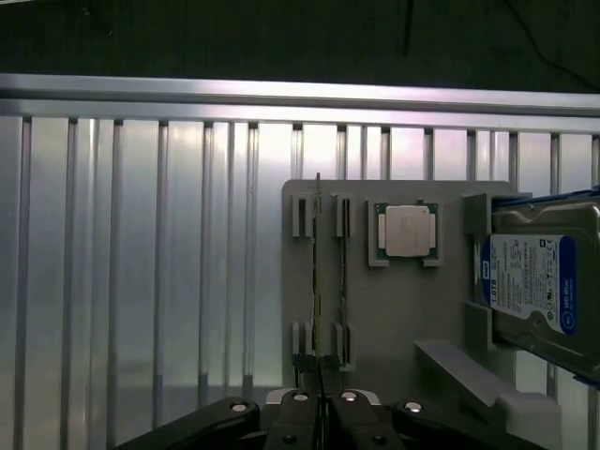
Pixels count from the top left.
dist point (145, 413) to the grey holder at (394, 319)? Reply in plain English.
A string stretched from point (145, 413) to the grey holder at (394, 319) would measure 23.4cm.

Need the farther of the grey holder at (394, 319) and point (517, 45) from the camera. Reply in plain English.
When the grey holder at (394, 319) and point (517, 45) are compared by camera distance, the farther is point (517, 45).

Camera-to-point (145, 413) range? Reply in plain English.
The camera is separated from point (145, 413) by 32.2cm.

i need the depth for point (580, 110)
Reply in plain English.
Point (580, 110) lies at roughly 34.0cm from the camera.

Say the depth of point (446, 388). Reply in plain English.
Along the camera's viewing axis, point (446, 388) is 32.4cm out.

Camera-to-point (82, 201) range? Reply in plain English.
In this image, the depth of point (82, 201) is roughly 32.3cm.

